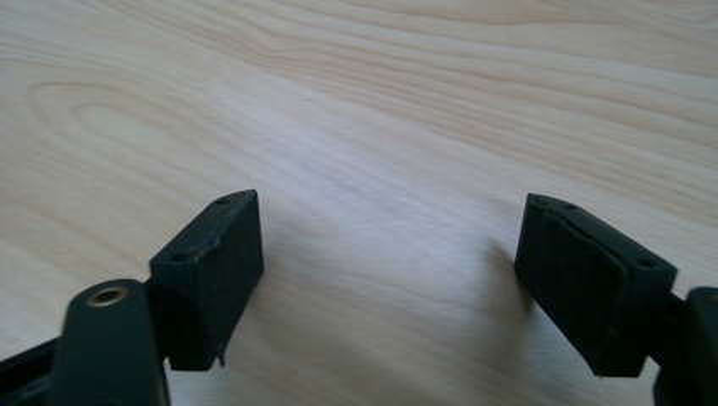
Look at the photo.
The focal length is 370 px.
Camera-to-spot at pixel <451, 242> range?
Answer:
Seen from the camera, the spot at pixel <451, 242> lies at a depth of 107 mm.
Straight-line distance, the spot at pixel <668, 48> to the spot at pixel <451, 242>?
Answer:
distance from the spot at pixel <668, 48> to the spot at pixel <451, 242> is roughly 126 mm
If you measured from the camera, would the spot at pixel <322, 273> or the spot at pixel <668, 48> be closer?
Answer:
Looking at the spot at pixel <322, 273> and the spot at pixel <668, 48>, the camera sits closer to the spot at pixel <322, 273>.
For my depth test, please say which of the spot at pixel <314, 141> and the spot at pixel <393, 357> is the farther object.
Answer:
Between the spot at pixel <314, 141> and the spot at pixel <393, 357>, the greater distance from the camera belongs to the spot at pixel <314, 141>.
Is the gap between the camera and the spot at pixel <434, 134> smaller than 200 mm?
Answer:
yep
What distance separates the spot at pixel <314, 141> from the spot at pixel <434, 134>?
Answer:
The distance of the spot at pixel <314, 141> from the spot at pixel <434, 134> is about 41 mm.
